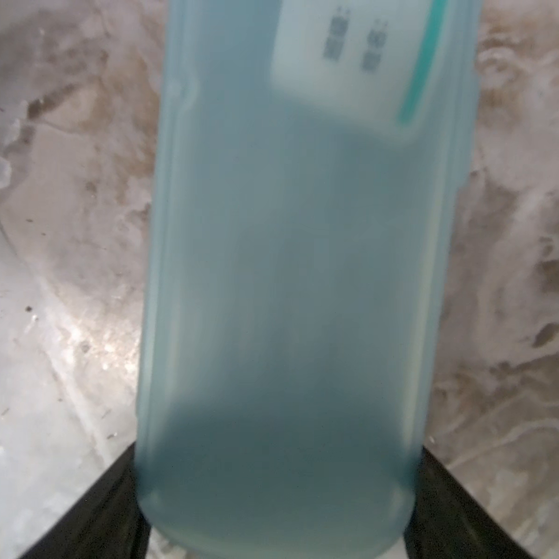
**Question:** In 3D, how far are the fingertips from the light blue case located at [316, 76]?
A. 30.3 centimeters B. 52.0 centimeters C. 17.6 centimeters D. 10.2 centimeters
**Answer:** D

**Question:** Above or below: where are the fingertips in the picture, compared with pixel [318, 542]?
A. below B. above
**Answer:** B

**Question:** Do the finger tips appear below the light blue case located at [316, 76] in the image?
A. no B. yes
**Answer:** B

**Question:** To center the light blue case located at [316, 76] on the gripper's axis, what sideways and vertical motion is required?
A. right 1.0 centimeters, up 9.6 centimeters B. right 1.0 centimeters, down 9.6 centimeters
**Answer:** A

